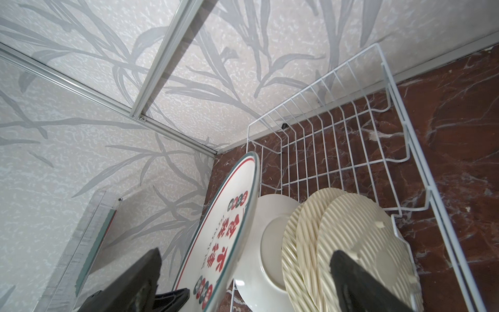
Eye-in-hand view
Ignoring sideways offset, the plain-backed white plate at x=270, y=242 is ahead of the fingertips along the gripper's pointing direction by 15 cm.
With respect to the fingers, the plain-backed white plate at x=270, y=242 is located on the right.
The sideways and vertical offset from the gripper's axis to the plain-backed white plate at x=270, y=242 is 4 cm to the right and 18 cm down.
